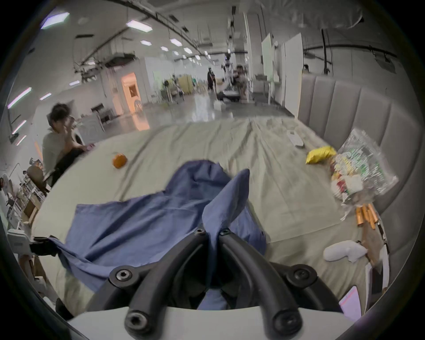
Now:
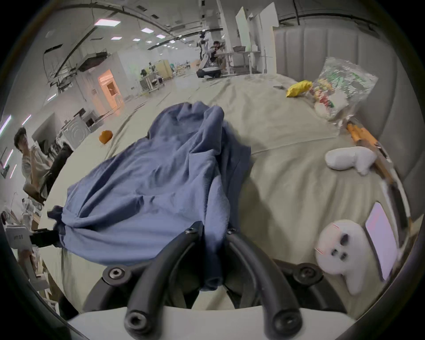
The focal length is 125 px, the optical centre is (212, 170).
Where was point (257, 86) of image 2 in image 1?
[280, 140]
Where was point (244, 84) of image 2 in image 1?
[266, 135]
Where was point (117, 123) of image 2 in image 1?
[133, 145]
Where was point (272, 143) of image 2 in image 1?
[283, 233]
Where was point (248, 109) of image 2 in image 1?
[269, 181]
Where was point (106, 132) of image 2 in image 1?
[120, 157]
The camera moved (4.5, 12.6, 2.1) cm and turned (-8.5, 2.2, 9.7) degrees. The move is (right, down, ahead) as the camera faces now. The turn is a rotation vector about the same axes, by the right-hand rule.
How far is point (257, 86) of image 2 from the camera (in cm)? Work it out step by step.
In image 1: (280, 140)
Lens distortion: too large to triangulate
Estimated depth: about 45.5 cm
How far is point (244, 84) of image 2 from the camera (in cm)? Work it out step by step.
In image 1: (266, 135)
Lens distortion: too large to triangulate
Estimated depth: about 49.8 cm
